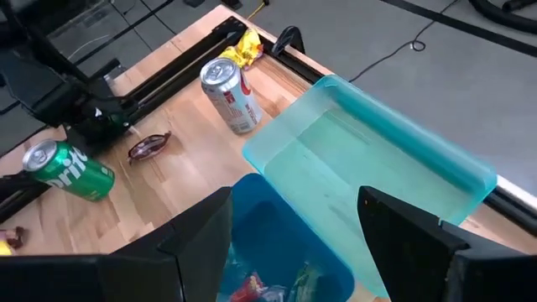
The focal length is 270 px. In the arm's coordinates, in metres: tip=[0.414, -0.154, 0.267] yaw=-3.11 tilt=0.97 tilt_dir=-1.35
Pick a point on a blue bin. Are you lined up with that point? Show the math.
Blue bin: at (277, 244)
Going straight down, the gripper lands at: (341, 283)
Gap right in the picture ≈ -0.080 m
Gap up in the picture ≈ 0.053 m
Picture right, in the arm's axes = (cos(yaw), sin(yaw)) = (cos(-3.11), sin(-3.11)) = (-1.000, -0.032)
Picture up, in the arm's axes = (-sin(yaw), cos(yaw)) = (0.032, -1.000)
Move = gap right × picture right + gap up × picture up = -0.080 × (-1.000, -0.032) + 0.053 × (0.032, -1.000) = (0.082, -0.050) m
Target = tip + move = (0.414, -0.154) + (0.082, -0.050) = (0.496, -0.204) m
Length of the move = √(0.082² + (-0.050)²) = 0.096 m
Lined up (within 0.02 m)? 0.096 ≥ 0.02, so no
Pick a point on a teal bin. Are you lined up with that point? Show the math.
Teal bin: at (340, 143)
Going straight down, the gripper lands at: (341, 283)
Gap right in the picture ≈ 0.023 m
Gap up in the picture ≈ 0.198 m
Picture right, in the arm's axes = (cos(yaw), sin(yaw)) = (cos(-3.11), sin(-3.11)) = (-1.000, -0.032)
Picture up, in the arm's axes = (-sin(yaw), cos(yaw)) = (0.032, -1.000)
Move = gap right × picture right + gap up × picture up = 0.023 × (-1.000, -0.032) + 0.198 × (0.032, -1.000) = (-0.017, -0.199) m
Target = tip + move = (0.414, -0.154) + (-0.017, -0.199) = (0.397, -0.353) m
Length of the move = √((-0.017)² + (-0.199)²) = 0.200 m
Lined up (within 0.02 m)? 0.200 ≥ 0.02, so no
